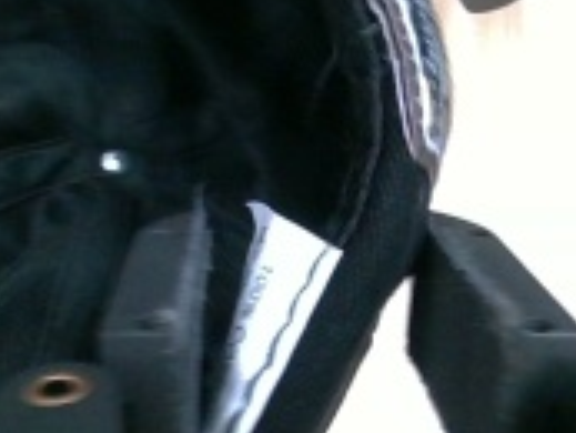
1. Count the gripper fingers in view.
Two
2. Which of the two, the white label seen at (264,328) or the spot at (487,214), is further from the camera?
The spot at (487,214).
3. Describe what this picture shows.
A black gripper is at the edge of a dark fabric item, possibly a cap, with a white label inside and grey, stitched trim along its rim.
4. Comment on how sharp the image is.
Blurry and low in detail
